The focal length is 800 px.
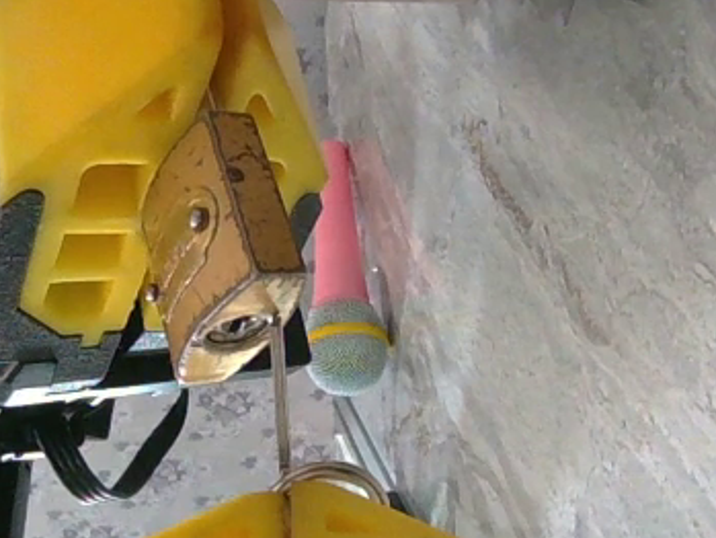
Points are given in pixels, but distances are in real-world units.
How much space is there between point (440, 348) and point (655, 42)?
0.215 meters

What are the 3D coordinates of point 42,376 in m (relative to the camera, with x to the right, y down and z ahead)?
(-0.057, 0.019, 0.140)

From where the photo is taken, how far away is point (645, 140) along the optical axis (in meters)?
0.198

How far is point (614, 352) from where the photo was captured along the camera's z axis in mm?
223

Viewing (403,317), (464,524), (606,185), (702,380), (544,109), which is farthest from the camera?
(403,317)

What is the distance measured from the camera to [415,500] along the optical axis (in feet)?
1.497

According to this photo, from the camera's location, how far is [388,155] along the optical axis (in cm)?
44.4

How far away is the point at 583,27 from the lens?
22.0 centimetres

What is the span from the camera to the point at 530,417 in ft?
0.936

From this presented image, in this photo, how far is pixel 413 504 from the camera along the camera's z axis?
0.463m

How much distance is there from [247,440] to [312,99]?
28.9 cm

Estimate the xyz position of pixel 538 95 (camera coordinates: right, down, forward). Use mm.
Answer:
(55, -54, 251)

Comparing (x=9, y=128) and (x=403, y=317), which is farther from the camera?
(x=403, y=317)

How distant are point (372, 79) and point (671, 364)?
300 mm

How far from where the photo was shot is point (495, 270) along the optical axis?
0.304 metres

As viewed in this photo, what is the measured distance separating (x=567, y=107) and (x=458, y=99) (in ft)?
0.307

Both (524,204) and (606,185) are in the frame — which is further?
(524,204)
